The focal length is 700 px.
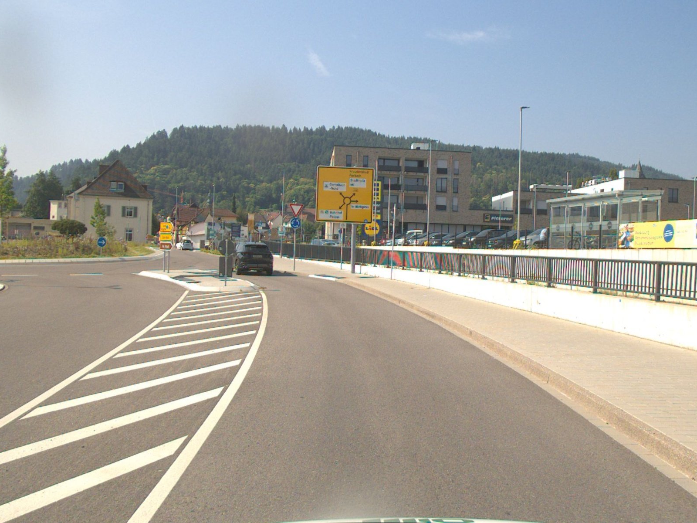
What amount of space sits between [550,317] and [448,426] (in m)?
10.2

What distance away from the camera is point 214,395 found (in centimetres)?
768

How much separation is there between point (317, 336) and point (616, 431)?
24.9ft

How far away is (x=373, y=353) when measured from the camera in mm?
11034

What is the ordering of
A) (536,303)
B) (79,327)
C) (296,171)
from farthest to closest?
(296,171) > (536,303) > (79,327)

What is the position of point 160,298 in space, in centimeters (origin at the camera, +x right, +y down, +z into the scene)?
(-589, 111, 2244)

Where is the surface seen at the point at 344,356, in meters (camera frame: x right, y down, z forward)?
(-0.06, 1.37, 10.67)

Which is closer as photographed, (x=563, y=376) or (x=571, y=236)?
(x=563, y=376)

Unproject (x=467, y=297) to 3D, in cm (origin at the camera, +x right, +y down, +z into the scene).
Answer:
(375, 109, 2199)

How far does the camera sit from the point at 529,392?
7892mm

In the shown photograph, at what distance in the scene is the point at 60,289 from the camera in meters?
25.9

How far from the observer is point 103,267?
3950 cm

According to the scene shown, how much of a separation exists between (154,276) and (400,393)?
27827 mm

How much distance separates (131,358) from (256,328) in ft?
14.1

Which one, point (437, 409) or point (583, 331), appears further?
point (583, 331)

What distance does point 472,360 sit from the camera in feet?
34.2

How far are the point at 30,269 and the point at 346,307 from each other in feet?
73.3

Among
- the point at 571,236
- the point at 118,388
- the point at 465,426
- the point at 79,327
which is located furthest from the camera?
the point at 571,236

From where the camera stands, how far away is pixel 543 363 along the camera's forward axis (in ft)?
30.6

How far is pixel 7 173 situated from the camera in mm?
49439

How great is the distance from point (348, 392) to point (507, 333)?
570cm

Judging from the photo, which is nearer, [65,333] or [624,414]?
[624,414]

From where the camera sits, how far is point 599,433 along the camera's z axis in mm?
6069
